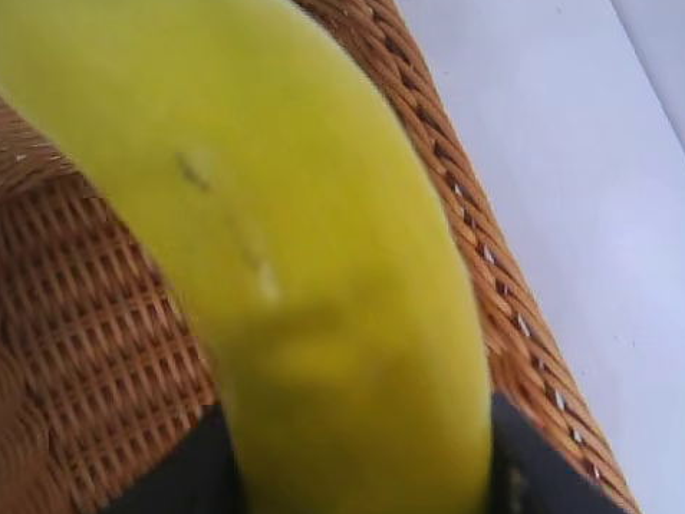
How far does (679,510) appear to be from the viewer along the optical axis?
0.323m

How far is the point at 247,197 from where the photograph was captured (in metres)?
0.082

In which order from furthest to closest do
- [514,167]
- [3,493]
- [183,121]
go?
[514,167] → [3,493] → [183,121]

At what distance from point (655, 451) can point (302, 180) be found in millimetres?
294

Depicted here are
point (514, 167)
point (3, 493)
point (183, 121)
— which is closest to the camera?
point (183, 121)

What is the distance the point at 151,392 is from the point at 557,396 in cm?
13.6

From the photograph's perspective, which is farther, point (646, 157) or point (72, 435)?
point (646, 157)

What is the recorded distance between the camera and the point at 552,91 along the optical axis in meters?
0.330

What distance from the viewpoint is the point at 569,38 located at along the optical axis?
33.7 centimetres

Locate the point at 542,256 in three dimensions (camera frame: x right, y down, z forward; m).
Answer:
(0.087, 0.000, 0.318)

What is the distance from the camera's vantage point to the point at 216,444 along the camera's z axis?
9.7 cm

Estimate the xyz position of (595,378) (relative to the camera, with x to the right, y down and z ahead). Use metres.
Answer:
(0.110, 0.053, 0.318)

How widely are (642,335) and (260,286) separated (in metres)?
0.286

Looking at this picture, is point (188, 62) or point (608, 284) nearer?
point (188, 62)

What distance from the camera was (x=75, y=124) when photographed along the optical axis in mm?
84

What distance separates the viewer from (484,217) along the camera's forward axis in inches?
8.79

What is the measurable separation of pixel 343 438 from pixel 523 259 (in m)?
0.243

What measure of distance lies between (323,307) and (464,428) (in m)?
0.024

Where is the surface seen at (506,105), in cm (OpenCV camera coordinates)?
(7.2, -6.7, 32.2)

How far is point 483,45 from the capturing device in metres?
0.323

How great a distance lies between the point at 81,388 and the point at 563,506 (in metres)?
0.203

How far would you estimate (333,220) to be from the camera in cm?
8.2

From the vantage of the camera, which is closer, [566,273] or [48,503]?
[48,503]
